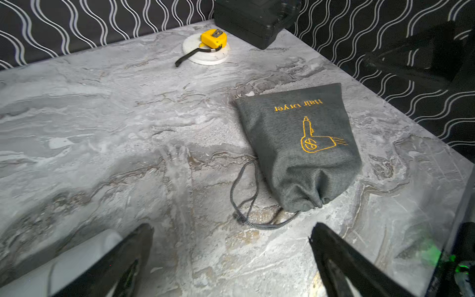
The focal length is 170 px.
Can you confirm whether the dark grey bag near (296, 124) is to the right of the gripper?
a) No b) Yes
b
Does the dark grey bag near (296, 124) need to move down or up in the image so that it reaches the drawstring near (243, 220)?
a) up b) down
b
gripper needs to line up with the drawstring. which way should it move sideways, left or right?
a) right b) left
a
